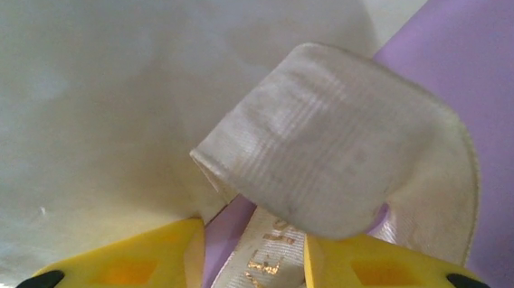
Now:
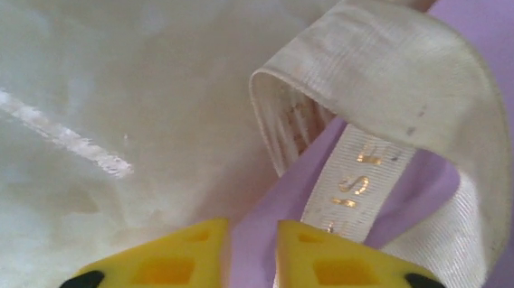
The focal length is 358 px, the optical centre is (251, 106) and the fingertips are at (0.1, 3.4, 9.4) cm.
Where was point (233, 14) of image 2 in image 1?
[166, 67]
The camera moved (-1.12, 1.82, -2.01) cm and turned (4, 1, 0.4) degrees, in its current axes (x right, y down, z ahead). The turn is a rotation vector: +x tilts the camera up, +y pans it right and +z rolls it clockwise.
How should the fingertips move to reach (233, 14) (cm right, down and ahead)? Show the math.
In image 1: (166, 67)
Lens distortion: small
Corrected for the turn = (166, 67) rotated by (-4, -1, -0.4) degrees = (160, 93)
Parallax in y = 93 - 14 = 79 px
Pixels from centre = 93 - 106 = -13 px
Depth = (focal length * move down - pixels from centre * move ahead) / parallax = (358 * 1.82 - (-13) * (-2.01)) / 79 = (651.56 - 26.13) / 79 = 625.43 / 79 = 7.9 cm
Right of the camera = (x - centre x) * depth / focal length = (233 - 251) * 7.9 / 358 = -0.4 cm
Down from the camera = (y - centre y) * depth / focal length = (14 - 106) * 7.9 / 358 = -2.0 cm
Offset = (right, down, depth) - fingertips = (-0.4, -2.0, 7.9) - (0.1, 3.4, 9.4) = (-0.5, -5.4, -1.5) cm
Between the fingers? no
